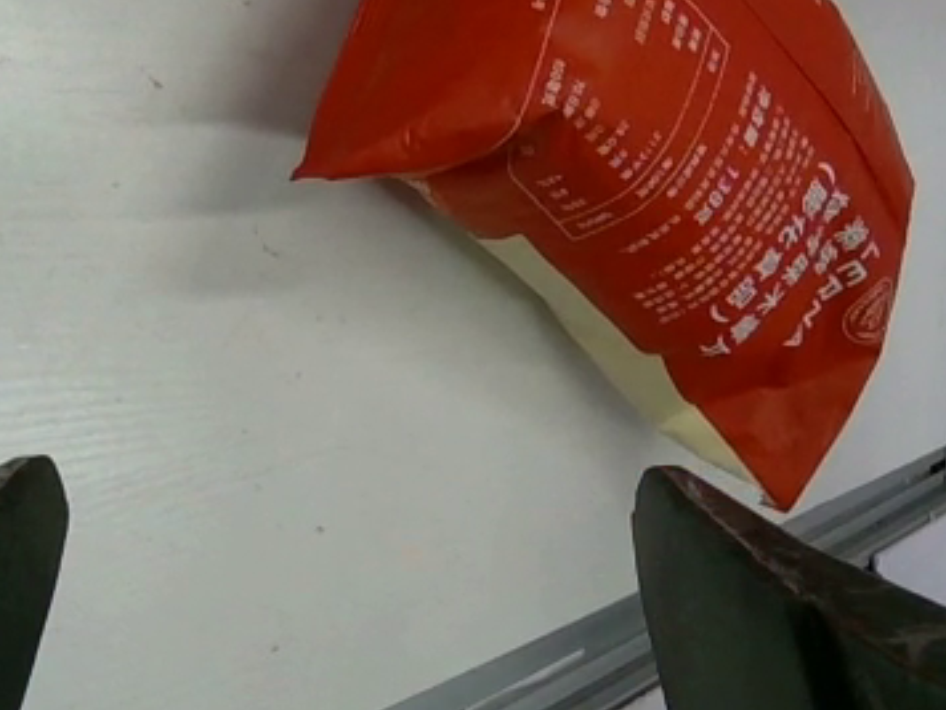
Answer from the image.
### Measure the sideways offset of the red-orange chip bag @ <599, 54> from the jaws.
0.057 m to the right

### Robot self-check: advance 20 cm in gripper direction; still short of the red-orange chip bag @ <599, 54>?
No

